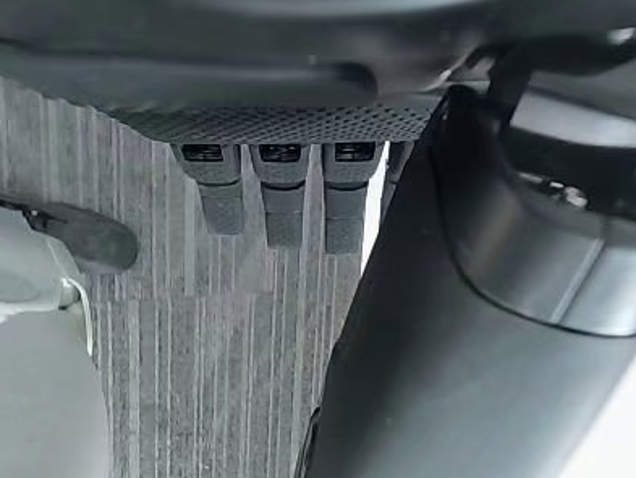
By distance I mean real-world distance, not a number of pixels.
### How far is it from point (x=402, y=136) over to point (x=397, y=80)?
45 mm

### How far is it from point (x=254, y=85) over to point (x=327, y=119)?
36 mm

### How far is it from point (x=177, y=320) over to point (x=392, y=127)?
540 mm

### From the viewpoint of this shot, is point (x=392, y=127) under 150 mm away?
yes

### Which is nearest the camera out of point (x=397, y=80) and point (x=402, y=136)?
point (x=397, y=80)

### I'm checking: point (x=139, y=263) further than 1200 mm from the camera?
no

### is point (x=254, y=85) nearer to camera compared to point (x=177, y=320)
yes

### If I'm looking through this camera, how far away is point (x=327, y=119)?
102 mm

